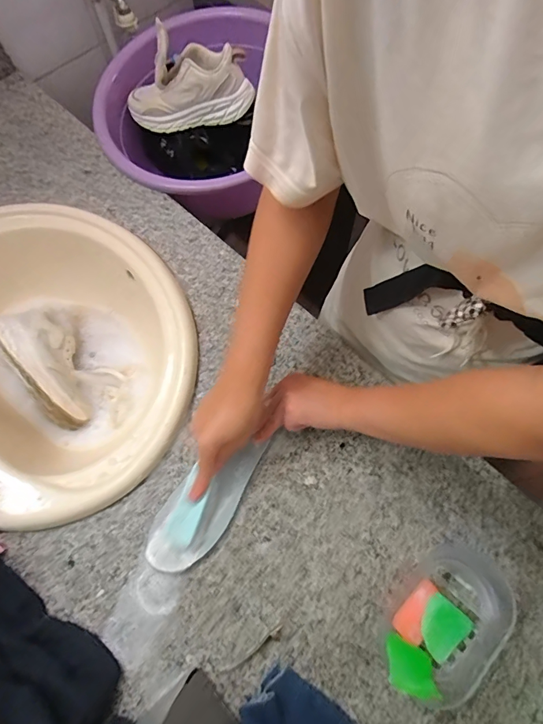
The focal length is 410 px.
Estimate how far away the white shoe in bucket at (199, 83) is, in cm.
75.5
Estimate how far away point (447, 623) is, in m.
0.432
